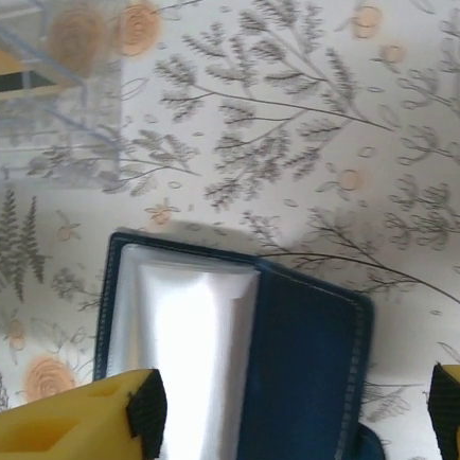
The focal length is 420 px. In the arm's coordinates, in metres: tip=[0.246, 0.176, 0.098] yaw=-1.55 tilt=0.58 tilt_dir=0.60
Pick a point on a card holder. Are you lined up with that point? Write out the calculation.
Card holder: at (301, 367)
Spot straight below the gripper: (362, 321)
Error right in the image ≈ -0.025 m
Error up in the image ≈ -0.019 m
Image right, in the arm's axes = (cos(yaw), sin(yaw)) = (cos(-1.55), sin(-1.55)) = (0.021, -1.000)
Image up, in the arm's axes = (-sin(yaw), cos(yaw)) = (1.000, 0.021)
Move = error right · image right + error up · image up = -0.025 · (0.021, -1.000) + (-0.019) · (1.000, 0.021) = (-0.020, 0.025) m
Target = tip + move = (0.246, 0.176) + (-0.020, 0.025) = (0.226, 0.201) m
Length of the move = √((-0.020)² + 0.025²) = 0.032 m
Lined up (within 0.02 m)? 0.032 ≥ 0.02, so no
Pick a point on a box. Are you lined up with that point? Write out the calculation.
Box: at (24, 90)
Spot straight below the gripper: (362, 321)
Error right in the image ≈ -0.154 m
Error up in the image ≈ 0.107 m
Image right, in the arm's axes = (cos(yaw), sin(yaw)) = (cos(-1.55), sin(-1.55)) = (0.021, -1.000)
Image up, in the arm's axes = (-sin(yaw), cos(yaw)) = (1.000, 0.021)
Move = error right · image right + error up · image up = -0.154 · (0.021, -1.000) + 0.107 · (1.000, 0.021) = (0.104, 0.156) m
Target = tip + move = (0.246, 0.176) + (0.104, 0.156) = (0.350, 0.332) m
Length of the move = √(0.104² + 0.156²) = 0.187 m
Lined up (within 0.02 m)? 0.187 ≥ 0.02, so no
